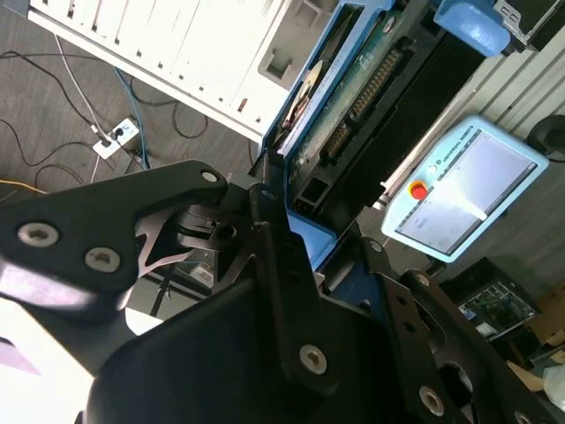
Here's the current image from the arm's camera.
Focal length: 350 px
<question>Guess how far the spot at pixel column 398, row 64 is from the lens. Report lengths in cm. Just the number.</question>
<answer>10.8</answer>
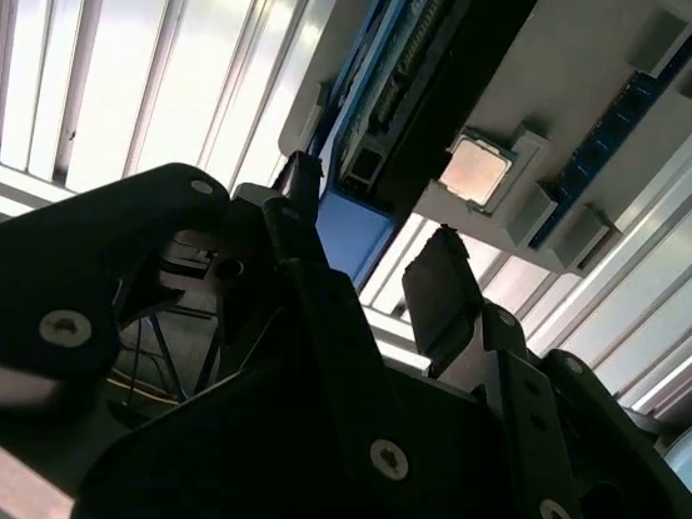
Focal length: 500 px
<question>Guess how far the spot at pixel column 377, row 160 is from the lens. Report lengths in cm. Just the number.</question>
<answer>13.0</answer>
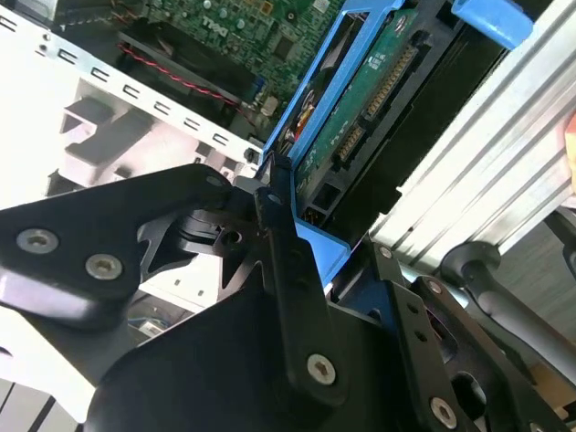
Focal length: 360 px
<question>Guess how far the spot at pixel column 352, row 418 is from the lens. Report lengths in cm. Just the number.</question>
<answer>6.5</answer>
